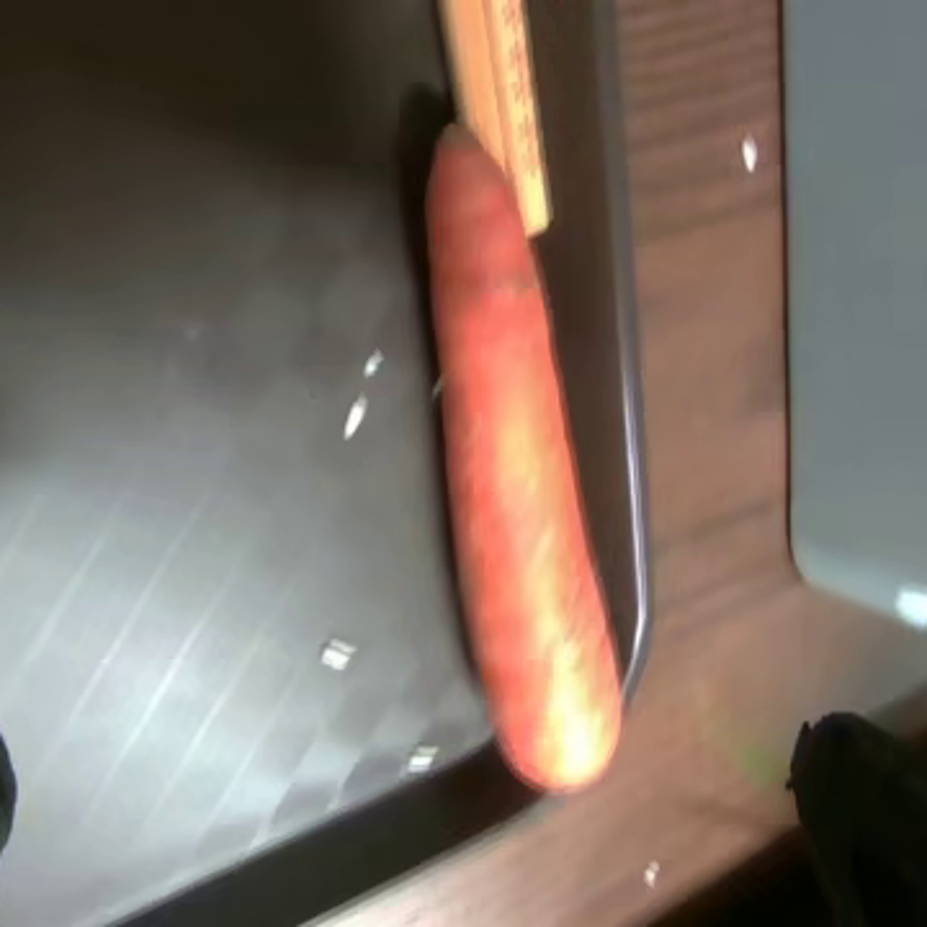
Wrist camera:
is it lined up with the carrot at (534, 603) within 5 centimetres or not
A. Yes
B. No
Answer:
A
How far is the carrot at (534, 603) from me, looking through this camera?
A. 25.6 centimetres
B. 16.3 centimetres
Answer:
B
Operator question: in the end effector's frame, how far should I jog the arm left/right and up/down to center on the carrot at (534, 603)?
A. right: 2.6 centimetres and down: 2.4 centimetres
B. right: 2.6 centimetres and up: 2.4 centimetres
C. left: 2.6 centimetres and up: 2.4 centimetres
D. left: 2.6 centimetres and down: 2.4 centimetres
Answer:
A
